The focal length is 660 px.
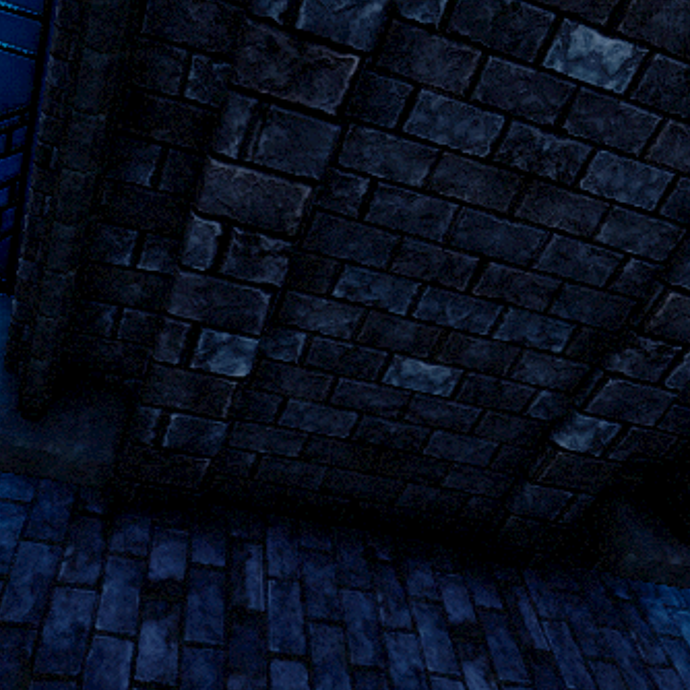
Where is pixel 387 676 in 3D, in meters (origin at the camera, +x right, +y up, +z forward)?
(0.17, -1.45, 3.10)

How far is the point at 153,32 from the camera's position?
2.08 metres

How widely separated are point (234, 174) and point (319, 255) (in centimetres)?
51

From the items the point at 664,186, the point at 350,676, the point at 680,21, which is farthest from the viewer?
the point at 350,676

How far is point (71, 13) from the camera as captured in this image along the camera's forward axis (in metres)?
1.95

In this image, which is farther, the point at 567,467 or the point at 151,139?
the point at 567,467

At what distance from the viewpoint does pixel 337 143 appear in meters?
2.40

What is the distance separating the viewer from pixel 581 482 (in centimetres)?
360

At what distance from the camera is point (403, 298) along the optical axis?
9.36 ft

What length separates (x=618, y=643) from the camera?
3.80m

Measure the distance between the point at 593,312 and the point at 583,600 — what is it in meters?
1.82

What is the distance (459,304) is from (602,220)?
67cm

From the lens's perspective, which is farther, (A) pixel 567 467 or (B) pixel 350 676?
(A) pixel 567 467

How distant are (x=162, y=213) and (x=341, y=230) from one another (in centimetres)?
71

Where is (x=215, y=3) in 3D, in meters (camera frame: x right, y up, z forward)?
(-0.43, 1.13, 2.05)

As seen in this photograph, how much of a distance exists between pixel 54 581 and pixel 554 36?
2905 mm

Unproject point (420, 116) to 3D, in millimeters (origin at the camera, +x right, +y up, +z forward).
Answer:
(270, 845, 2385)

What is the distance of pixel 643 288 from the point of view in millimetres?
2994

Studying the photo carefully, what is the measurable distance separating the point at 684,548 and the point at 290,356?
2289mm

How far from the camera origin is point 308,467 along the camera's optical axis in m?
3.39

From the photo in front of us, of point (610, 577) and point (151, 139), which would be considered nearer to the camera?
point (151, 139)

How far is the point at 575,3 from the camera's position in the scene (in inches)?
87.7

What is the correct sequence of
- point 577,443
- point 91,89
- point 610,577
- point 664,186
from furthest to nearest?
point 610,577
point 577,443
point 664,186
point 91,89
